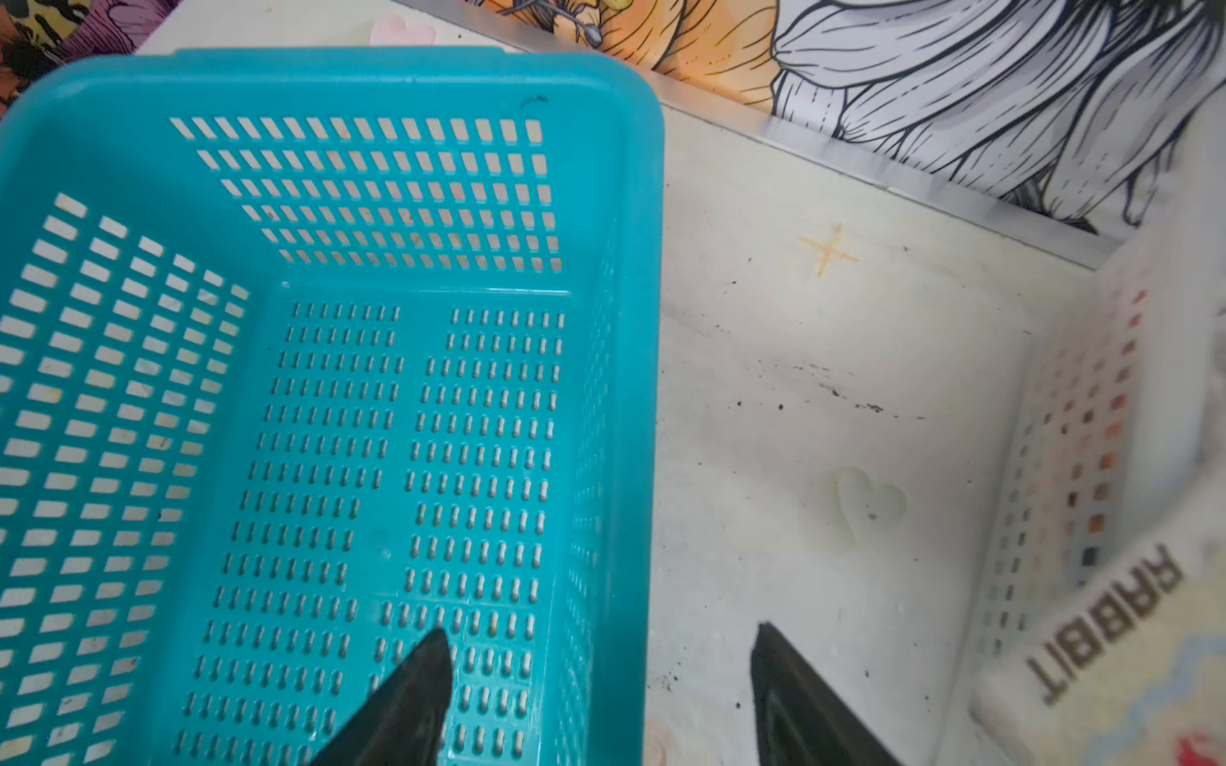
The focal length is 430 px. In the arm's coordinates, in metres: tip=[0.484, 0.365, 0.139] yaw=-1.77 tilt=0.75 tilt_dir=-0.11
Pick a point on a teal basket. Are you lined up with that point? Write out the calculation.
Teal basket: at (318, 423)
Going straight down, the gripper lands at: (602, 635)
Offset right in the picture: about -0.164 m
Offset up in the picture: about 0.081 m
Picture right, in the arm's axes = (cos(yaw), sin(yaw)) = (cos(-1.77), sin(-1.77)) = (-0.198, -0.980)
Picture up, in the arm's axes = (-sin(yaw), cos(yaw)) = (0.980, -0.198)
Move = offset right * picture right + offset up * picture up = -0.164 * (-0.198, -0.980) + 0.081 * (0.980, -0.198) = (0.112, 0.145) m
Goal = tip + move = (0.484, 0.365) + (0.112, 0.145) = (0.596, 0.510) m
Length of the move = sqrt(0.112^2 + 0.145^2) = 0.183 m
Lined up (within 0.02 m)? 0.183 >= 0.02, so no
